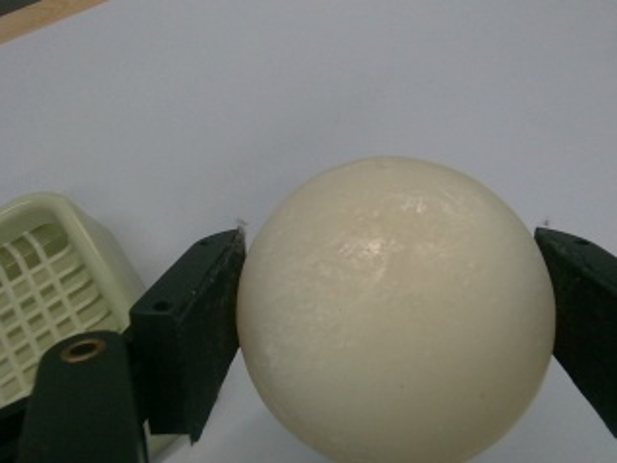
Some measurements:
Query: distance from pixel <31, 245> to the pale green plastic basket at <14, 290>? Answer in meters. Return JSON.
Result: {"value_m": 0.021}
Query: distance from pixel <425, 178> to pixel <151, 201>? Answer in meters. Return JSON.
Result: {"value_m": 0.179}
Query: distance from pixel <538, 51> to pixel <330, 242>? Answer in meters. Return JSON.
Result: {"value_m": 0.254}
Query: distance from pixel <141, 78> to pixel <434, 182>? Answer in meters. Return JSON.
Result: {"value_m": 0.248}
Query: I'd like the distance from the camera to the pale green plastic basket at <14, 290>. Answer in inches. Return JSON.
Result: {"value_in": 7.5}
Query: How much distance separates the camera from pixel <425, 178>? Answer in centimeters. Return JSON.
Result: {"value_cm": 8.2}
